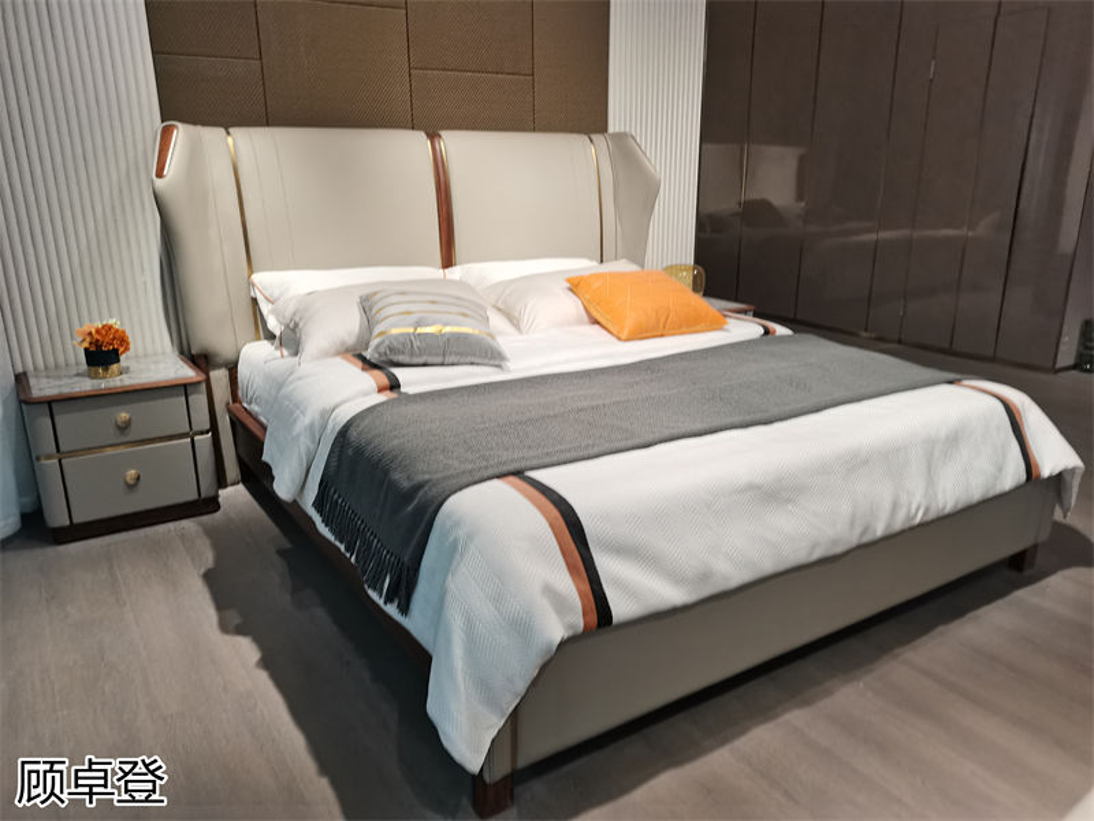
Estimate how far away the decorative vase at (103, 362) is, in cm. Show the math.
Endpoints: (85, 361), (121, 361)
Physical span ≈ 12.6 cm
Apparent span = 121 − 85 = 36 px
Focal length ≈ 820 px
Depth = focal length × physical span / apparent span = 820 × 12.6 / 36 = 287.0 cm
